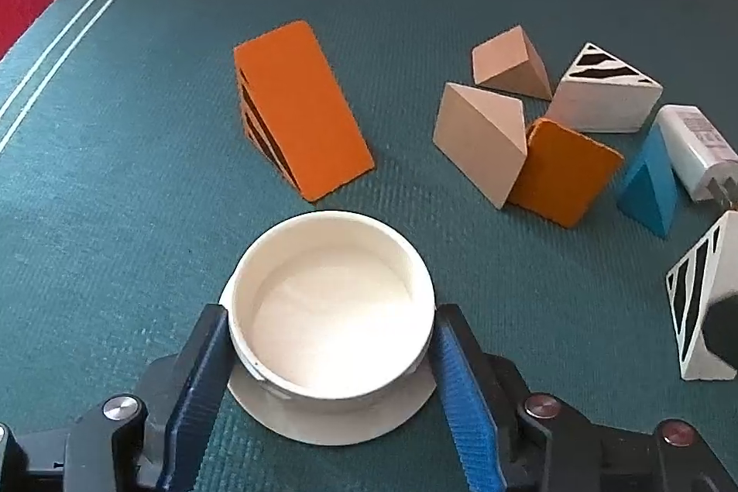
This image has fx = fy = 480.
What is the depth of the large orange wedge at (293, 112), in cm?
16.5
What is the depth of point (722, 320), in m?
0.099
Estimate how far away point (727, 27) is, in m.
0.298
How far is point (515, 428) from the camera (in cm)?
7.3
